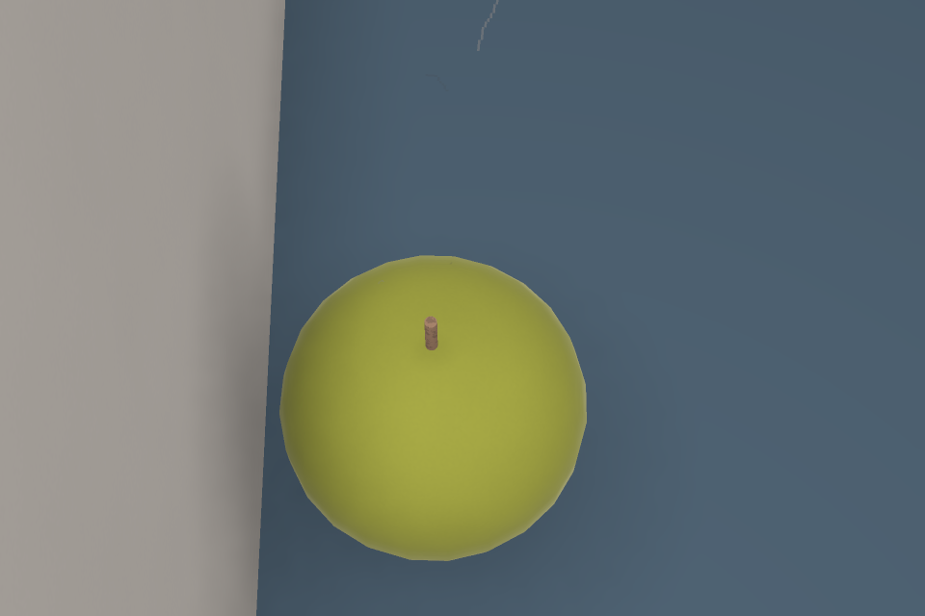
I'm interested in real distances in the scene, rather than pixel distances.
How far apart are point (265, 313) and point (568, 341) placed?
87 millimetres

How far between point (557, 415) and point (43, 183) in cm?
13.2

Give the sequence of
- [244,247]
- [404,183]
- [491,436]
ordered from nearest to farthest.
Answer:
[491,436] → [244,247] → [404,183]

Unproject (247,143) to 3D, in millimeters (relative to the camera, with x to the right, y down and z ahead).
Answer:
(-51, -39, 276)

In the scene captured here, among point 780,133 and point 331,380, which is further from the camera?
point 780,133

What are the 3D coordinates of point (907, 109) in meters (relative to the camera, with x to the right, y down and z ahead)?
(0.131, -0.059, 0.340)

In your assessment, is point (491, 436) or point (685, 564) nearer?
point (491, 436)

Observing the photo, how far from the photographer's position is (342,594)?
272 millimetres

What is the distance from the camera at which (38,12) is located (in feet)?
0.428

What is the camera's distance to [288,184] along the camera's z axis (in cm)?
32.6

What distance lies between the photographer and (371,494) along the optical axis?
0.232 meters

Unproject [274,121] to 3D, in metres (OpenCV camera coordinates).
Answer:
(-0.053, -0.052, 0.324)

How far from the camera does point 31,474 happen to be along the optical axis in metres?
0.124

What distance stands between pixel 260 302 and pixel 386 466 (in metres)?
0.078

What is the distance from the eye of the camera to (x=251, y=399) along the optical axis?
0.271 metres

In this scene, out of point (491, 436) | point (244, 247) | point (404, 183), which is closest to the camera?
point (491, 436)

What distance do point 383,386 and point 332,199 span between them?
0.349ft

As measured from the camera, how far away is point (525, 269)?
0.313 m

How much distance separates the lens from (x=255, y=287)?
11.13 inches

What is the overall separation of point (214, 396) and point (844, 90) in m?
0.216

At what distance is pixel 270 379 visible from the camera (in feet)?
0.976

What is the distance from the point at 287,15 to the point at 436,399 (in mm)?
174

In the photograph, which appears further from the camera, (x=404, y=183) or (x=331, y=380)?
(x=404, y=183)
